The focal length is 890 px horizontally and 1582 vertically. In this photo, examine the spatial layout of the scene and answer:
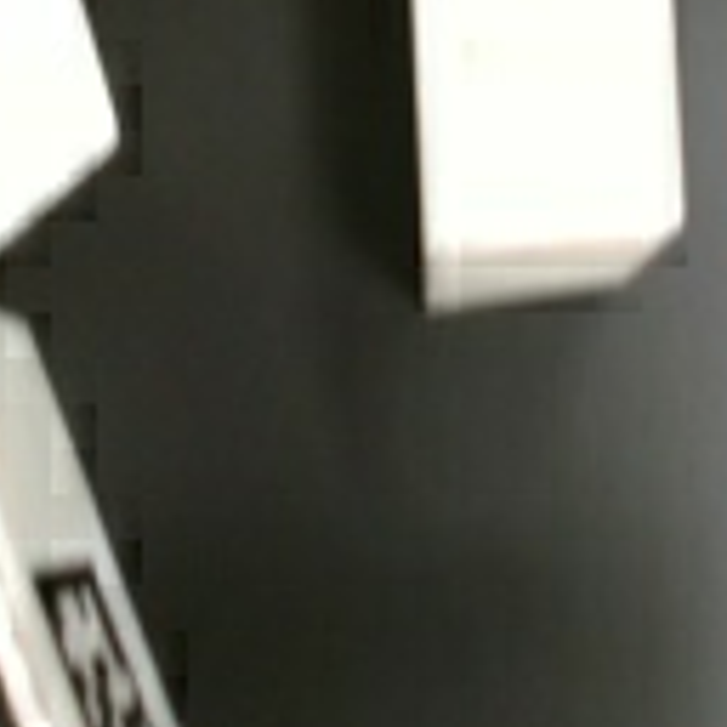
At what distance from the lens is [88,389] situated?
13.7 centimetres

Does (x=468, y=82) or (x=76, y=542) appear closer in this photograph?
(x=468, y=82)

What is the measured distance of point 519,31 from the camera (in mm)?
105

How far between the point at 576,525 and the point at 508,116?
4.2 centimetres

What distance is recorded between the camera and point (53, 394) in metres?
0.138

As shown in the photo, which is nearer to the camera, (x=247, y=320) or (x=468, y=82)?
(x=468, y=82)

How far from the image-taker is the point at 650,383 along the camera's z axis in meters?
0.131

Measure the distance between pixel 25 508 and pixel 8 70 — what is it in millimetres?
42

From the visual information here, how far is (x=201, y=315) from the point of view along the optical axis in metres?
0.137

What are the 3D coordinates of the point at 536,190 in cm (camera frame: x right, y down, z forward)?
(2.0, -1.2, 10.4)

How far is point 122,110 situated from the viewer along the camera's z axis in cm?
14.0

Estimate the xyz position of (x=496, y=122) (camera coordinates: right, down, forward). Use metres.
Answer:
(0.016, -0.016, 0.105)

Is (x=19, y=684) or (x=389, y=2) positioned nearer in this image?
(x=19, y=684)

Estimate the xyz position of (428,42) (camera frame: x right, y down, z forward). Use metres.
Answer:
(0.008, -0.022, 0.106)

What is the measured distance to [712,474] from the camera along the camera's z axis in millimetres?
129

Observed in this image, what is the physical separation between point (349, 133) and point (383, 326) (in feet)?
0.057

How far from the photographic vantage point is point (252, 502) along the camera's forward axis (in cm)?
13.4

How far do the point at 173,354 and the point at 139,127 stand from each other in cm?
2.0

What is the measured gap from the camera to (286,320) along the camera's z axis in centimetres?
13.6
